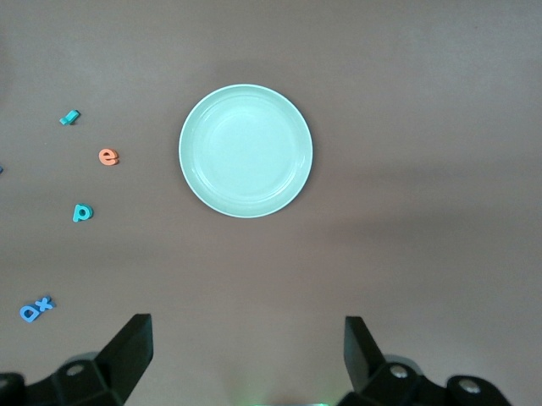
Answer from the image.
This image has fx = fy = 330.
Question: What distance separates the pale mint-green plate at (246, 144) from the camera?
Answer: Approximately 503 mm.

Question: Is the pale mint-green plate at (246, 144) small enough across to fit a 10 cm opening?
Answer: no

